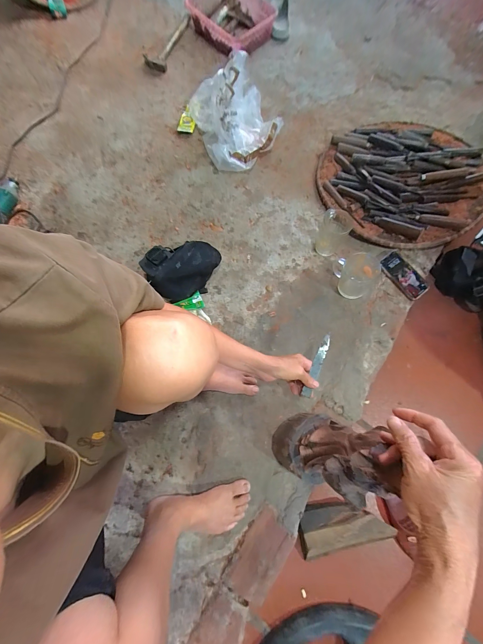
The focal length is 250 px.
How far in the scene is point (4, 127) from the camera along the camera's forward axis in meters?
0.750

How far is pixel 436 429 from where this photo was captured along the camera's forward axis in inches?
10.34

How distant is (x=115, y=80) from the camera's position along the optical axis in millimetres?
800

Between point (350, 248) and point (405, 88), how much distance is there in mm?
695

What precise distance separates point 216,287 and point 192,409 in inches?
13.10

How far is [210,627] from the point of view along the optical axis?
49.6 centimetres

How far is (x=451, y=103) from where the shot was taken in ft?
2.919

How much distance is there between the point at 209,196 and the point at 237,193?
0.093m

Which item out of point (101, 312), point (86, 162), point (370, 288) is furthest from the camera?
point (86, 162)

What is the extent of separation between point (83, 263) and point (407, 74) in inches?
53.41

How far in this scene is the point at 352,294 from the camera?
67.2 centimetres

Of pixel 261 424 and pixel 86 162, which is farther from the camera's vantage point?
pixel 86 162

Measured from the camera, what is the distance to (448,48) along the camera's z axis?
3.117 ft

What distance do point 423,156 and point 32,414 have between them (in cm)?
106.6

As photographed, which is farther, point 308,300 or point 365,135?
point 365,135

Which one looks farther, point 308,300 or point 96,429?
point 308,300

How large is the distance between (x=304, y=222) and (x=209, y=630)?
1001 mm

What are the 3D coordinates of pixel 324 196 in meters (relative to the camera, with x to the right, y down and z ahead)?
(0.260, -0.393, 0.780)

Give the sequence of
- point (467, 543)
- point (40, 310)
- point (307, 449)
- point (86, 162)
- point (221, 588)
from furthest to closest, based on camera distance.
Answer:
point (86, 162) → point (221, 588) → point (307, 449) → point (467, 543) → point (40, 310)

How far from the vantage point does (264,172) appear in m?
0.813

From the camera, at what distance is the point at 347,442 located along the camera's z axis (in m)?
0.372

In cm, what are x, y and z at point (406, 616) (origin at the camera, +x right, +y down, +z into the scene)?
(12.8, 22.8, 19.3)

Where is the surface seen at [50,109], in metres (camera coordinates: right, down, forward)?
(-0.604, -0.671, 0.784)
